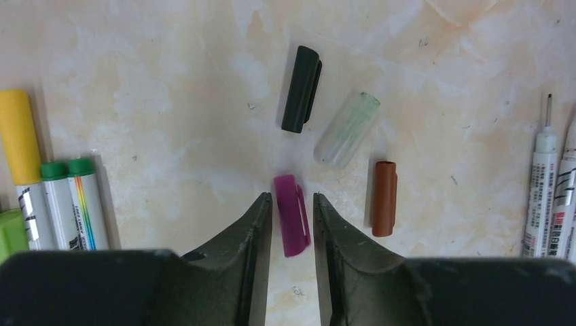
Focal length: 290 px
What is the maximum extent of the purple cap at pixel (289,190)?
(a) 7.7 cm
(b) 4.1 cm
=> b
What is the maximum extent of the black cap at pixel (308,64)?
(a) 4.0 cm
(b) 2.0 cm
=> a
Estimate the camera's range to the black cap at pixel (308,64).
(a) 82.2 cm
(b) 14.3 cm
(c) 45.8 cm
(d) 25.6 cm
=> b
